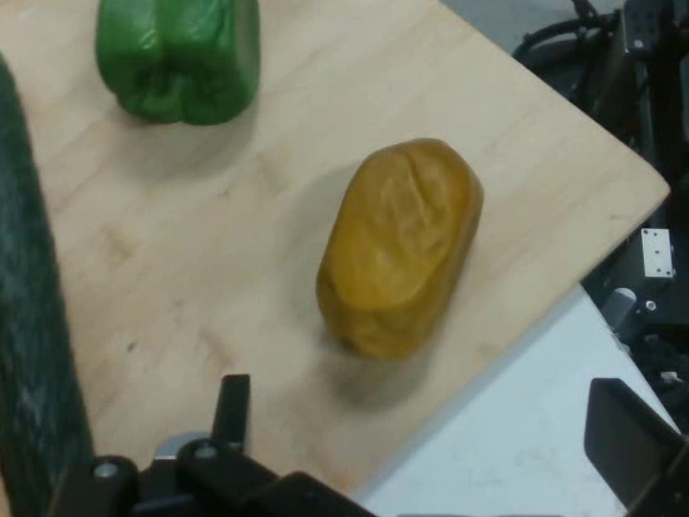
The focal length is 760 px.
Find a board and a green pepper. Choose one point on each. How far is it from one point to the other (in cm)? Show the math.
Board: pixel (202, 250), depth ~ 34.3 cm
Green pepper: pixel (178, 41), depth ~ 31.7 cm
Gap in the image plane ~ 8.7 cm
Depth gap = 34.3 - 31.7 = 2.6 cm
Straight-line distance = sqrt(gap in the image plane**2 + depth gap**2) = sqrt(8.7**2 + 2.6**2) = 9.1 cm
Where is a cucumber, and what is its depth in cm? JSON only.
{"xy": [6, 302], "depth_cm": 30.4}
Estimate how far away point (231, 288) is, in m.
0.335
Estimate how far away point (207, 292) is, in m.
0.335
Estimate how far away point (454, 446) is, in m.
0.311
